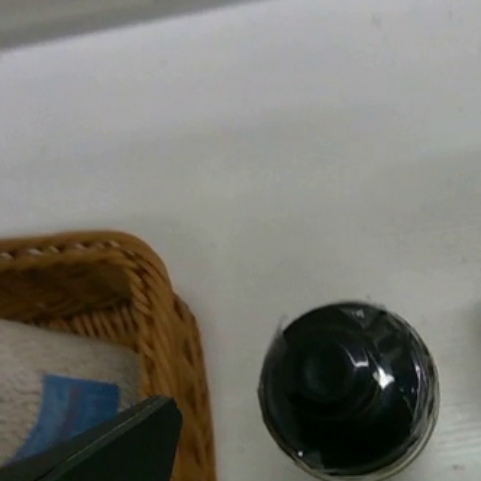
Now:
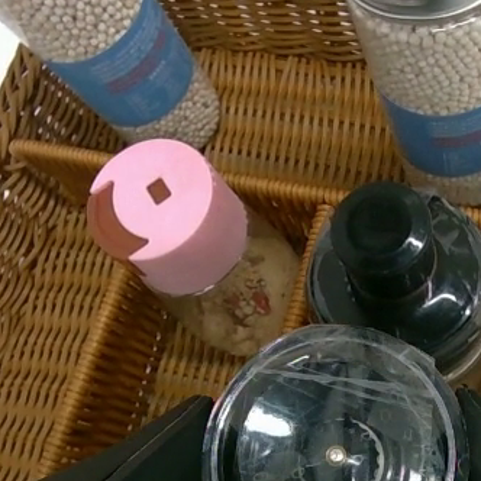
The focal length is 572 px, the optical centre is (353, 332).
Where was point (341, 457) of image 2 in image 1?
out of view
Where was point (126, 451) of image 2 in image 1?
on the gripper
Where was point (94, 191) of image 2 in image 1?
out of view
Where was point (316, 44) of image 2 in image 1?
out of view
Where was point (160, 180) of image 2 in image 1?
out of view
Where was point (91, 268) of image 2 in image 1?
out of view
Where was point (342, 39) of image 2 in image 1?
out of view
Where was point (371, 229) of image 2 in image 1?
out of view
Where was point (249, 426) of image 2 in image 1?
out of view
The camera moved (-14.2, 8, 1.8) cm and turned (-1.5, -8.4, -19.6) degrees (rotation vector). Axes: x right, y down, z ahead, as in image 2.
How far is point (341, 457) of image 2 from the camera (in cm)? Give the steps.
Same point in image 1: out of view, so can't triangulate
Estimated depth ≈ 12.5 cm
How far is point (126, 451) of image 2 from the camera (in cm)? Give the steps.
Same point in image 1: it moves with the camera, so can't triangulate
Estimated depth ≈ 10.3 cm
